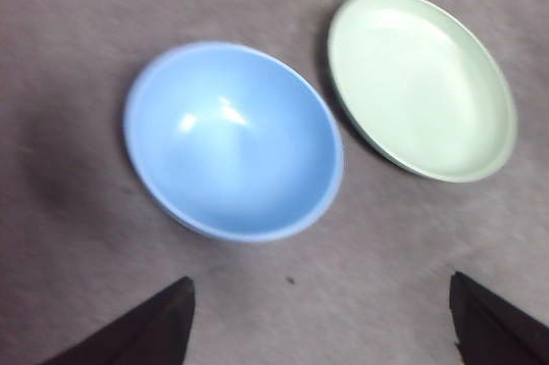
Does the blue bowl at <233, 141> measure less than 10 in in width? Yes
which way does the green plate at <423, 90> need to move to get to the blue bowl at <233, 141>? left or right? left
